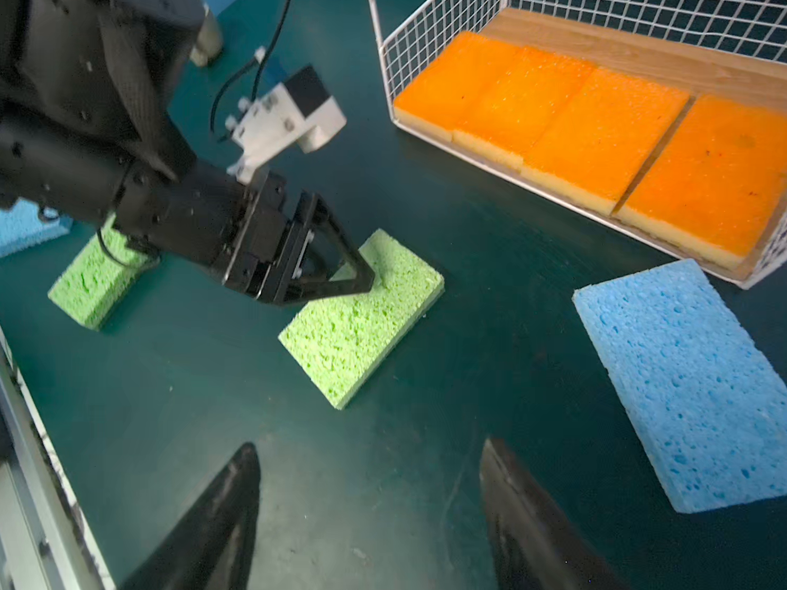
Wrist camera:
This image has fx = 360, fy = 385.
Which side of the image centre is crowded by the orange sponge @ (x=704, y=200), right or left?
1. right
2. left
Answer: 1. right
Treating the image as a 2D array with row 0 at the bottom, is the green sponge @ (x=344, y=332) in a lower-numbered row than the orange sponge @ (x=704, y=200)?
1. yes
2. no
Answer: 1. yes
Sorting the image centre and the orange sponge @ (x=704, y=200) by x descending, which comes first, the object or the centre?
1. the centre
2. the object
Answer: 2. the object
